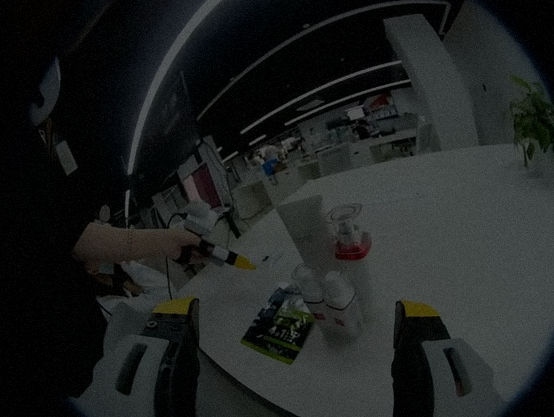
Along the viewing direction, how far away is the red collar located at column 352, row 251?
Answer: approximately 7.2 in
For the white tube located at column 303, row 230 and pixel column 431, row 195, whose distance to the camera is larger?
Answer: pixel column 431, row 195
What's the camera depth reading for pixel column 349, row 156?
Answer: approximately 77.9 in
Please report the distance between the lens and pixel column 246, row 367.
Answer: approximately 8.2 in
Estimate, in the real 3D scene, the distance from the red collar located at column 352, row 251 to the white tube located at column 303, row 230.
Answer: approximately 2.5 in
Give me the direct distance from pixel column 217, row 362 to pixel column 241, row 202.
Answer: approximately 152.7 in
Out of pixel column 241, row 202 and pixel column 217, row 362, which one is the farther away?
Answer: pixel column 241, row 202
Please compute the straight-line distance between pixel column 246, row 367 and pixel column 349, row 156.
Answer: approximately 84.6 in
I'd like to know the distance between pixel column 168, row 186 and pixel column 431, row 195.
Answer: approximately 206.8 in
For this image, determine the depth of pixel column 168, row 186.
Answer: approximately 161.6 in
